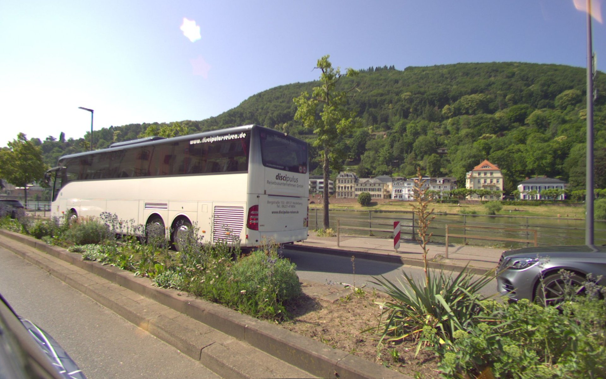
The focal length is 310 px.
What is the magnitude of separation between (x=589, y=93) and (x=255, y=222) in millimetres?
8037

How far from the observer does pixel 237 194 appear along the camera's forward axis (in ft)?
25.2

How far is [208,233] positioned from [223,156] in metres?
3.47

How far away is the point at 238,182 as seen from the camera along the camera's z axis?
25.1 feet

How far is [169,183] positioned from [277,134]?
3778 millimetres

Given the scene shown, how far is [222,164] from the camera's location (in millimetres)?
8567

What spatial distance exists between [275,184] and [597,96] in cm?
743

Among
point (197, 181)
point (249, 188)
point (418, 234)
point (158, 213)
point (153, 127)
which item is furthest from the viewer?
point (153, 127)

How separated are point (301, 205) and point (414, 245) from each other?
5.07m

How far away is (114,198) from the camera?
36.6 feet

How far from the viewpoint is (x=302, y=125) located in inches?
532

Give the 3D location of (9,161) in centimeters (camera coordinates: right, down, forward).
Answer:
(-2882, -259, 3140)

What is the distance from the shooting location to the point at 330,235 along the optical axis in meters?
12.9

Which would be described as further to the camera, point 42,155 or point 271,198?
point 42,155

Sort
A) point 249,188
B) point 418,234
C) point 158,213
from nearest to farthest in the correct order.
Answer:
point 249,188, point 158,213, point 418,234

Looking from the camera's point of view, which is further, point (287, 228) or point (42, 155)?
point (42, 155)

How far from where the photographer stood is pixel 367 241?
11843 mm

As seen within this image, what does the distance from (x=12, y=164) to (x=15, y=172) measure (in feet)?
2.54

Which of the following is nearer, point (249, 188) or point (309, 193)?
point (249, 188)

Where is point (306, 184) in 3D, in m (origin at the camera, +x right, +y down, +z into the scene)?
(0.23, -0.10, 8.81)

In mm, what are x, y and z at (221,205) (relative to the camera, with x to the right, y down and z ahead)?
(-1936, 418, 7964)

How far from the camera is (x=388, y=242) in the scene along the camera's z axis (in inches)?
466

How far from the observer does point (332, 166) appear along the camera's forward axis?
13317 mm
